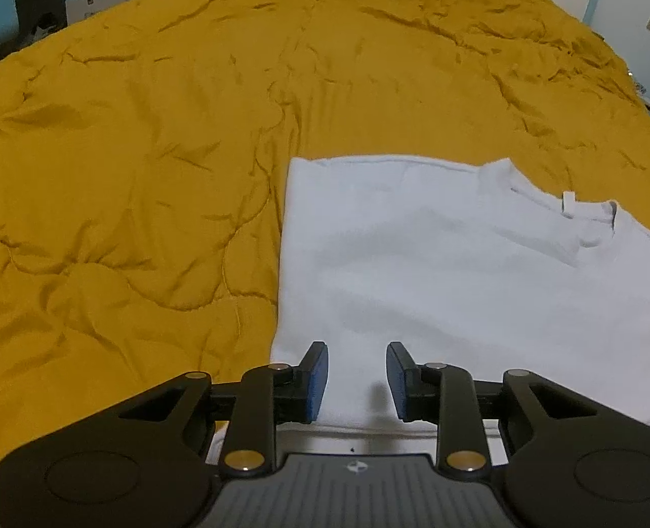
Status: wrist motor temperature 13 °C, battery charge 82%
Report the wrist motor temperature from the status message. 13 °C
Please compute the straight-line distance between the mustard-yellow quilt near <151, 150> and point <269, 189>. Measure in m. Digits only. 0.106
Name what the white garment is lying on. A mustard-yellow quilt
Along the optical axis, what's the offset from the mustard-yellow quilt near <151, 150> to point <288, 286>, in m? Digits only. -0.069
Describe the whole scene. A white garment, partly folded, lies on a wrinkled mustard-yellow quilt with stitched curving lines. A black two-fingered gripper with bluish pads reaches in from the bottom of the view, its fingers open. Small bits of the background show at the top corners.
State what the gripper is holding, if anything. Nothing; its fingers are open
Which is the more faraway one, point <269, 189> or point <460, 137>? point <460, 137>
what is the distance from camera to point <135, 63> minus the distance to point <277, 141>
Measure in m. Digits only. 0.075
